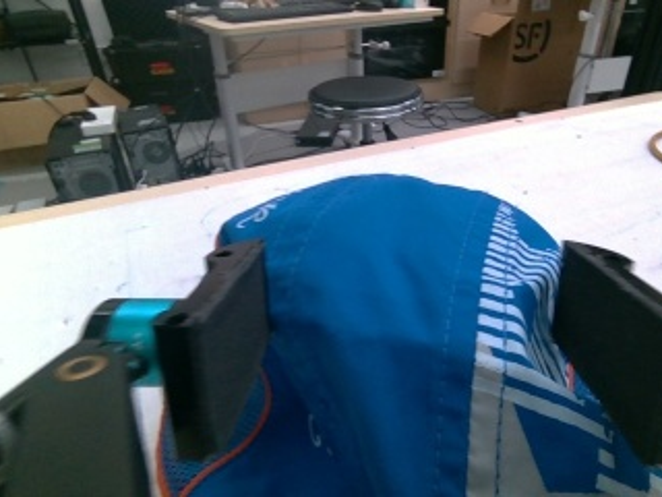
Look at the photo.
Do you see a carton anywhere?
yes

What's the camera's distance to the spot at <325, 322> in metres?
about 0.092 metres

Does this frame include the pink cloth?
no

